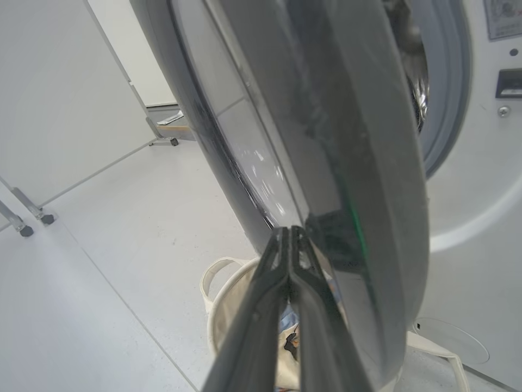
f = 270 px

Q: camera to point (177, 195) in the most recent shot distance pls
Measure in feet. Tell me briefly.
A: About 4.7 feet.
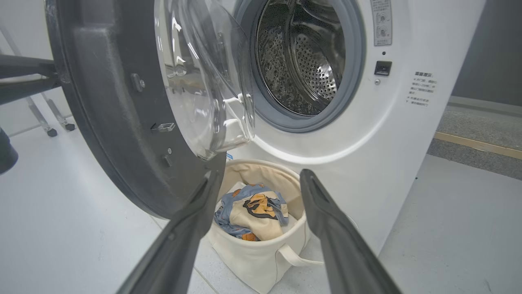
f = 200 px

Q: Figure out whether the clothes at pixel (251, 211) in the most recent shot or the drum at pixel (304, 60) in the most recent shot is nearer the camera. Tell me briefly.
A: It's the clothes.
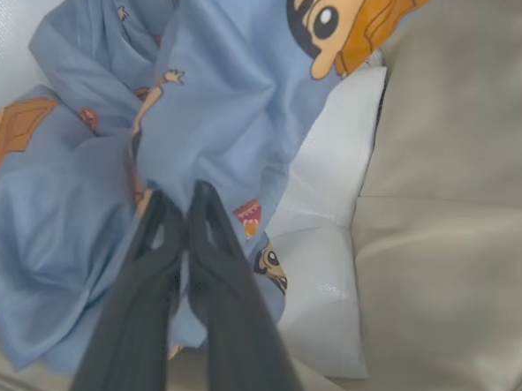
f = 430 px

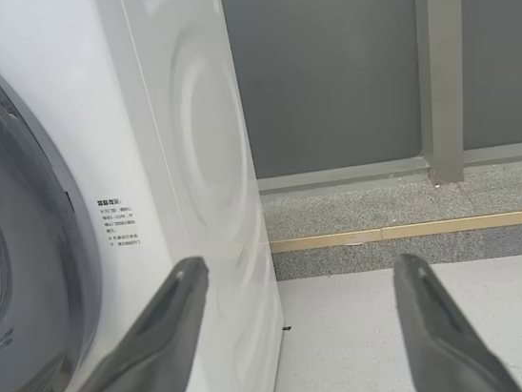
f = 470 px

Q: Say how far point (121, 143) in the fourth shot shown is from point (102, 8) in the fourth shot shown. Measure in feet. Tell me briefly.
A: Estimated: 0.4 feet.
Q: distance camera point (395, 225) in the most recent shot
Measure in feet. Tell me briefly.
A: That's 3.7 feet.
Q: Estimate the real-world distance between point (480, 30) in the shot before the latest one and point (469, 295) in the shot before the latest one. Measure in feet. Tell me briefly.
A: Straight line: 0.4 feet.
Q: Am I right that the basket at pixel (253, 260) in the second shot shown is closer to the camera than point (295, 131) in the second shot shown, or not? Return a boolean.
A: true
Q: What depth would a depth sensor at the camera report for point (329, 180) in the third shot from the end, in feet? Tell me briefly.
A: 1.6 feet, roughly.
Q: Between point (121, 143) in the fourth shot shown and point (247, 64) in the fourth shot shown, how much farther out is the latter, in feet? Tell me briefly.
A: Approximately 2.8 feet.
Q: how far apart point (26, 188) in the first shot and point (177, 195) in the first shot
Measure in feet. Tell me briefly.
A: They're about 3.4 feet apart.
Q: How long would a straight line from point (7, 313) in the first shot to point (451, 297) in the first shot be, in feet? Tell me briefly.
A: 4.8 feet or so.
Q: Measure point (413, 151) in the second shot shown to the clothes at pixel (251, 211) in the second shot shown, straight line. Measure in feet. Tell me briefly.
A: Around 1.1 feet, point to point.
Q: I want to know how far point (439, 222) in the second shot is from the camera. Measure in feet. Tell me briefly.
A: The camera is 2.0 feet from point (439, 222) in the second shot.
